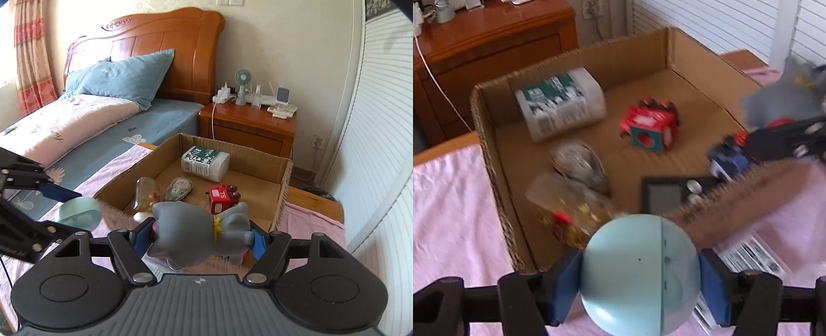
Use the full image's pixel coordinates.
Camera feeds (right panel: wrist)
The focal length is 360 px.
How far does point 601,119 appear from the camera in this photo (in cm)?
38.1

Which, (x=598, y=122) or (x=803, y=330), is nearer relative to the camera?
(x=803, y=330)

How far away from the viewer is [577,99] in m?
0.353

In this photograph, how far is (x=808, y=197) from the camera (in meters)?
0.312

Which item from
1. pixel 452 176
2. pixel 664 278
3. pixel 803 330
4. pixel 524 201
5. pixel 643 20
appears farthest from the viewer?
pixel 643 20

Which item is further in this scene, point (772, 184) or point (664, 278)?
point (772, 184)

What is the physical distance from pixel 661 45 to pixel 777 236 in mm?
272

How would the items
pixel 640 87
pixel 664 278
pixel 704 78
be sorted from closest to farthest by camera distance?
pixel 664 278 < pixel 704 78 < pixel 640 87

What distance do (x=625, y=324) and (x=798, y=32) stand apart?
67.6 cm

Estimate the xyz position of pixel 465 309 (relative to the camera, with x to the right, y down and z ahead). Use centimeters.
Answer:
(-4.1, 3.6, 8.2)

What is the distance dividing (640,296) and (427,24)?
105.8 centimetres

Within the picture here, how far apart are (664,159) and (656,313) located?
0.744ft

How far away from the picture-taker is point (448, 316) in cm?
7.3

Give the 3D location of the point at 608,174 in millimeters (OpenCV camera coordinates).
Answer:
(-10, 6, 331)

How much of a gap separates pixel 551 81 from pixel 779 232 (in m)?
0.275

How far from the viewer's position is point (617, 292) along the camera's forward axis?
0.125m

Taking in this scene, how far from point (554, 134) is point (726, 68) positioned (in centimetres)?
19.0

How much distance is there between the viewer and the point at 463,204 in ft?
1.108

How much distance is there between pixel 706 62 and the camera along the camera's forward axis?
0.378m

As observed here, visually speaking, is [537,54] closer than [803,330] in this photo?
No

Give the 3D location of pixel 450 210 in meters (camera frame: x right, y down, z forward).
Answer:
(-0.172, 0.042, 0.333)

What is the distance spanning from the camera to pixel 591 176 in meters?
0.311

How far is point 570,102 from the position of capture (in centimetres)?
35.1
